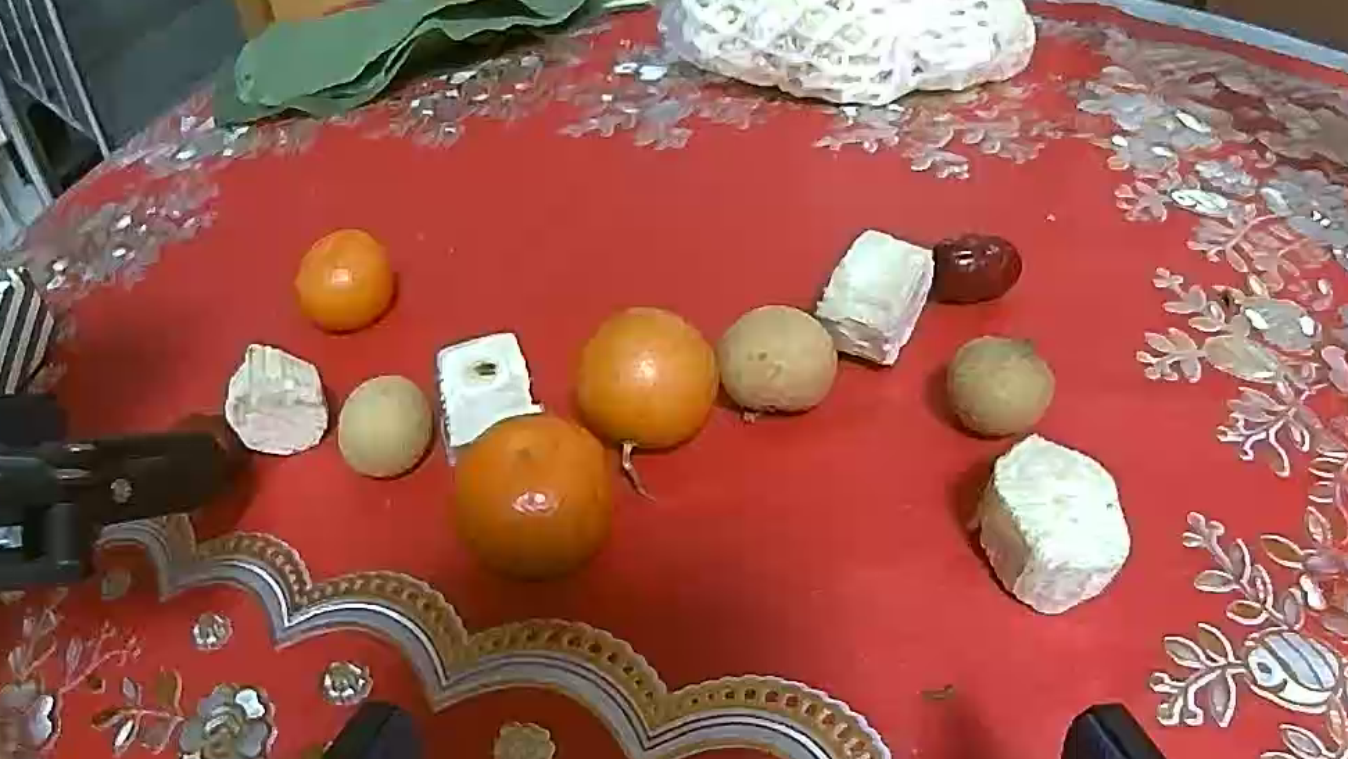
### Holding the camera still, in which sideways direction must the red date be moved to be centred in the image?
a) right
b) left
b

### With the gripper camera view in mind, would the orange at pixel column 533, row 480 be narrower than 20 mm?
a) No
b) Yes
a

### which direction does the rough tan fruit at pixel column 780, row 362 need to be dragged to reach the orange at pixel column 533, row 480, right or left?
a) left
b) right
a

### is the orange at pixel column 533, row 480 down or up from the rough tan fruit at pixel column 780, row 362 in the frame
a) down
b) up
a

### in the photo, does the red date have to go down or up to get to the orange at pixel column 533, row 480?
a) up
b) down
b

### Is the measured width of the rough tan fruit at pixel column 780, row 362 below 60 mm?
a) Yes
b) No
a

